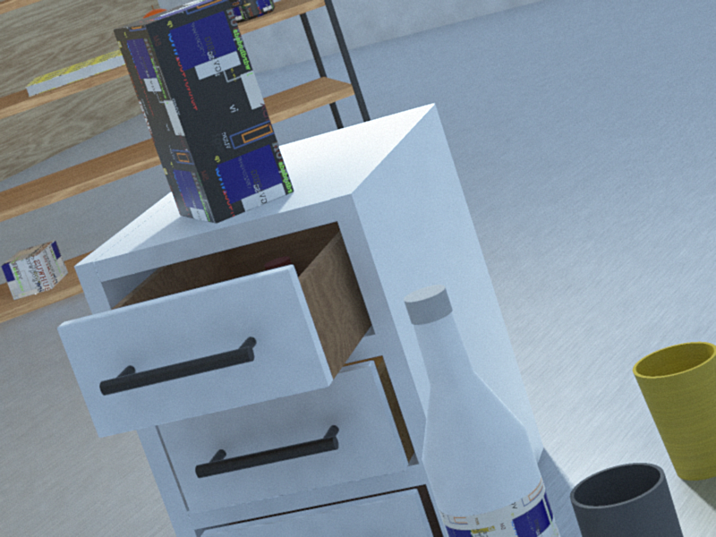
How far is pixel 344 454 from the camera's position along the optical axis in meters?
1.307

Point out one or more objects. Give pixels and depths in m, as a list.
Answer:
- bottle (473, 438): 1.118 m

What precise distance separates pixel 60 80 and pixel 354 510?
1.890 m

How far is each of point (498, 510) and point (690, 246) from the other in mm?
1047

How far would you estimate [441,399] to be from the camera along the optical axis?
1.127 m

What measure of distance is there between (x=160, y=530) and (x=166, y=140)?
0.548m

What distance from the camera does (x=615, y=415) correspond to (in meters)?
1.631

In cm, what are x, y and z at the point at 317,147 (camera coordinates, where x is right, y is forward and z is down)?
(-3.7, 151.1, -11.1)

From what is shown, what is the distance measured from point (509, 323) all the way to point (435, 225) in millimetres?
615

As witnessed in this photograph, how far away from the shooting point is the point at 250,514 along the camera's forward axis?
1.360 m

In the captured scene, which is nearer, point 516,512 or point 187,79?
point 516,512

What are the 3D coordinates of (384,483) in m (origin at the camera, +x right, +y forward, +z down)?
(0.021, 1.320, 0.173)

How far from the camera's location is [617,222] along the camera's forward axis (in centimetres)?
232.5

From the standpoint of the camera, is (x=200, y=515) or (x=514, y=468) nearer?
(x=514, y=468)

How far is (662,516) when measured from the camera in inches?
45.98

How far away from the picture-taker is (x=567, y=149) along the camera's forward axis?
289.3cm

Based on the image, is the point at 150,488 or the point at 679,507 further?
the point at 150,488

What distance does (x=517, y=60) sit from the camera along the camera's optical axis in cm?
408.5
